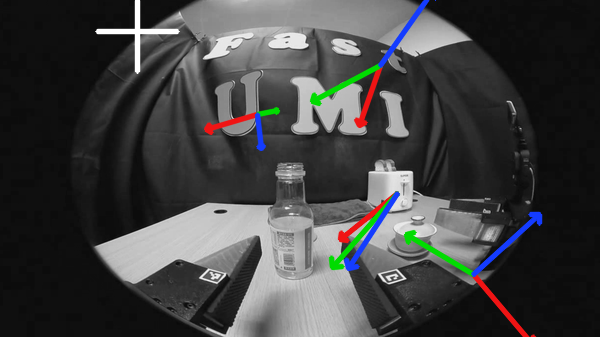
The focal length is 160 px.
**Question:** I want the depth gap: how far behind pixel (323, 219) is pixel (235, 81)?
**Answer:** roughly 13.6 centimeters

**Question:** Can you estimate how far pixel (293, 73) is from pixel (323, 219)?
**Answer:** roughly 73.4 centimeters

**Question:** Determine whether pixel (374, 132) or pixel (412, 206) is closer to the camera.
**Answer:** pixel (412, 206)

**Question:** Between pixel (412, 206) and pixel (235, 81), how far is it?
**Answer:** roughly 108.3 centimeters

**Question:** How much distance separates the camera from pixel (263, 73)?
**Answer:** roughly 62.4 centimeters

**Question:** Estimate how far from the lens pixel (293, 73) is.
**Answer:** roughly 63.1 centimeters

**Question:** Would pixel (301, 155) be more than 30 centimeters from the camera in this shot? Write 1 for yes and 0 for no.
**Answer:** 1

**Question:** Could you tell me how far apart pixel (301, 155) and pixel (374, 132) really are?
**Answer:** roughly 39.5 centimeters

